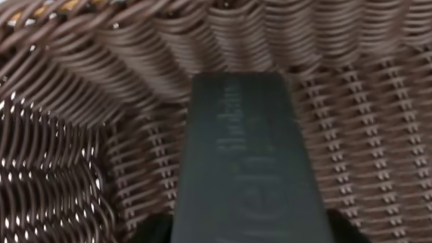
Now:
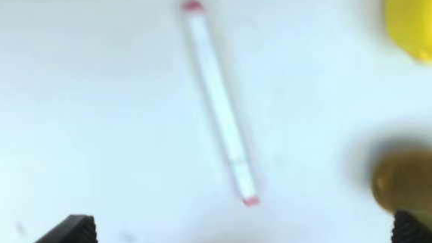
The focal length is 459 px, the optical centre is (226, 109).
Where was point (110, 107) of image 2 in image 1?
out of view
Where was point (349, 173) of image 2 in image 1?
out of view
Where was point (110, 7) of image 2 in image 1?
out of view
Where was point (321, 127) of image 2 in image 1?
out of view
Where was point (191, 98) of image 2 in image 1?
out of view
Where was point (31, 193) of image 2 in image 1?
out of view
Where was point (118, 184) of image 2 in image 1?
out of view
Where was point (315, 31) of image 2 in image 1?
out of view
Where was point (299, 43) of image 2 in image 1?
out of view
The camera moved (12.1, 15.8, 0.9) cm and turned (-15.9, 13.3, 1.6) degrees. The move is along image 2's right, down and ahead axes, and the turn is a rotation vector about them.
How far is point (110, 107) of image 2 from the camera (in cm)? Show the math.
Same point in image 1: out of view, so can't triangulate
Depth ≈ 30.0 cm
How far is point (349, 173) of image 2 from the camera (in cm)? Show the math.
Same point in image 1: out of view, so can't triangulate
Depth ≈ 34.6 cm
